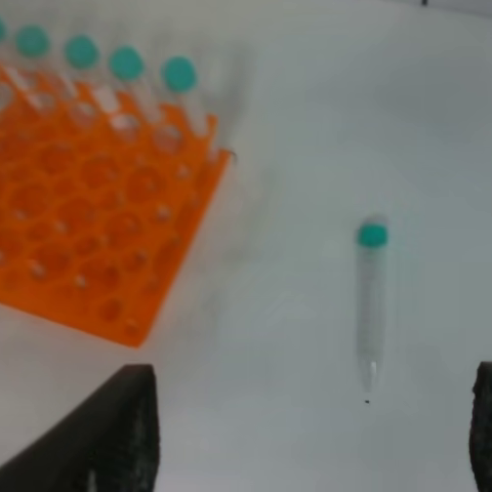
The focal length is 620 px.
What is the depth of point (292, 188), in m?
0.477
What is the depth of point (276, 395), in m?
0.413
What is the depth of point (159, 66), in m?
0.532
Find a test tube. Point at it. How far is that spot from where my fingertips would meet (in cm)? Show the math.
Where the fingertips would meet: at (315, 408), depth ≈ 12.0 cm
Test tube: at (371, 297), depth ≈ 43.6 cm
Forward = object depth - fingertip depth = 43.6 - 12.0 = 31.6 cm
Right of the fingertips ≈ 5.2 cm
Down from the fingertips ≈ 0.3 cm
Total distance = √(forward² + right² + down²) = √(31.6² + 5.2² + 0.3²) = 32.0 cm
